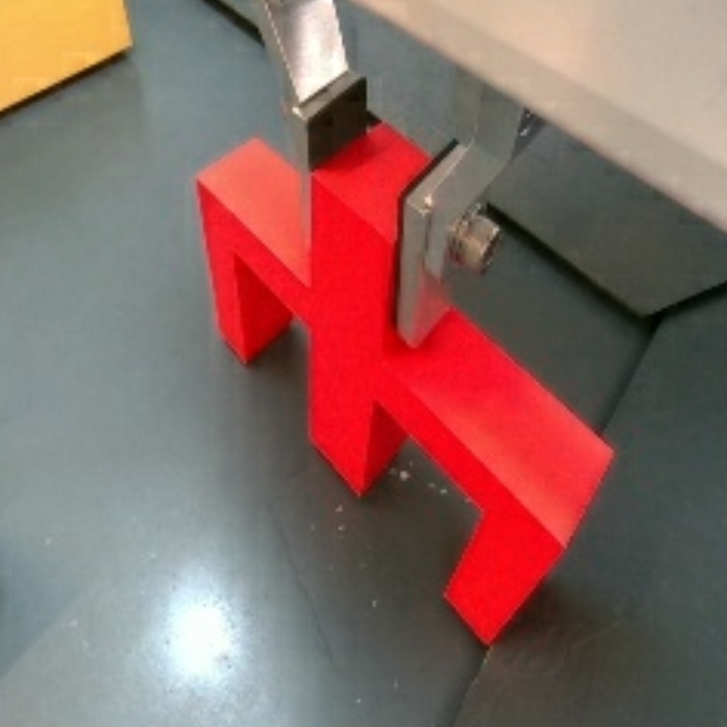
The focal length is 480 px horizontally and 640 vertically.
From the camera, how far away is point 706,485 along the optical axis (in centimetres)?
17.4

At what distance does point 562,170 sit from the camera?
27.2cm

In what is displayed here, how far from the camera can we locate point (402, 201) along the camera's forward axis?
0.119 meters

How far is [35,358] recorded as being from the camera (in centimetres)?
21.5

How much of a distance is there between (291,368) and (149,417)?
65mm

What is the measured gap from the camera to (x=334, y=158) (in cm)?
13.8

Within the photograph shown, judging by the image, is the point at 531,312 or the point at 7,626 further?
the point at 531,312

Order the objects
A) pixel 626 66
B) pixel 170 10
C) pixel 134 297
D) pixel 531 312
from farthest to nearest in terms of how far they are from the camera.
pixel 170 10 > pixel 531 312 > pixel 134 297 > pixel 626 66

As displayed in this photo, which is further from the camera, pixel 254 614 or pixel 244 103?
pixel 244 103

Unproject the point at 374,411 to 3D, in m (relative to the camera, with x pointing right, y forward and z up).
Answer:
(0.004, 0.168, -0.013)

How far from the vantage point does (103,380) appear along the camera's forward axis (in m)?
0.213

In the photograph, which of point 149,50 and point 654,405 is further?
point 149,50

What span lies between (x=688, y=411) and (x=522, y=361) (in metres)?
0.072

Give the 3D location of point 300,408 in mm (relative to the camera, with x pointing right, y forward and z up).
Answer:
(-29, 219, -15)

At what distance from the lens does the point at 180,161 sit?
0.290 m

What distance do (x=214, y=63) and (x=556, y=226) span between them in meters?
0.251

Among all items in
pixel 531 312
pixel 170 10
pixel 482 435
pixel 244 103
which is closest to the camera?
pixel 482 435

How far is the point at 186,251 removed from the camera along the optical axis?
0.256 metres

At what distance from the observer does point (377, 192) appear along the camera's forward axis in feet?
0.435

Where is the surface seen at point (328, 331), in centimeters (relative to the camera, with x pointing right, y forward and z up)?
(-1.2, 16.4, 0.8)

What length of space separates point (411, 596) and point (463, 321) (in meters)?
0.083

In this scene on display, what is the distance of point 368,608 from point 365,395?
6.3 cm

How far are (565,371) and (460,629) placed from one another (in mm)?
117
